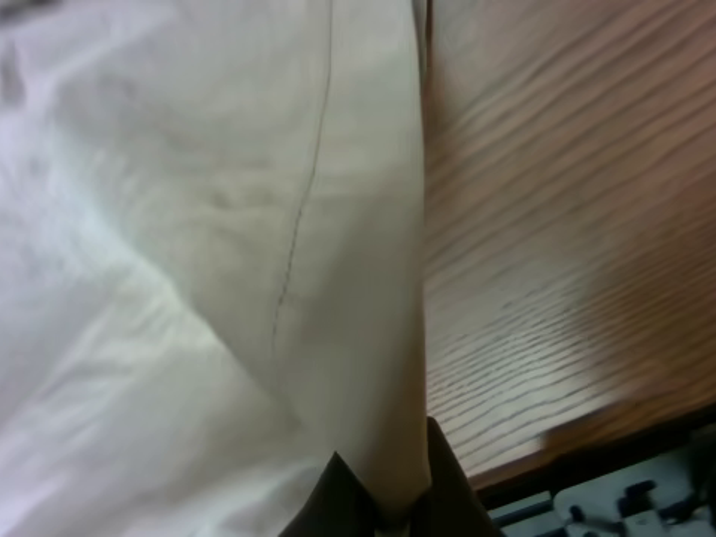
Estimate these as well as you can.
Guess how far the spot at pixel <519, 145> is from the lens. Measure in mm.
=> 231 mm
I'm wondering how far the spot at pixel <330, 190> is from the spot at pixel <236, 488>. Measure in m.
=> 0.200 m
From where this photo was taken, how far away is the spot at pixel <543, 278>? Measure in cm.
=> 24.6 cm
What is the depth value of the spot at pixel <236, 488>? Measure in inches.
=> 12.3 in
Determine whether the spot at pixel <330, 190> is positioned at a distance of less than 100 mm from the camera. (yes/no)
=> no
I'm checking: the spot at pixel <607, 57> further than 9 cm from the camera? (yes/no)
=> yes
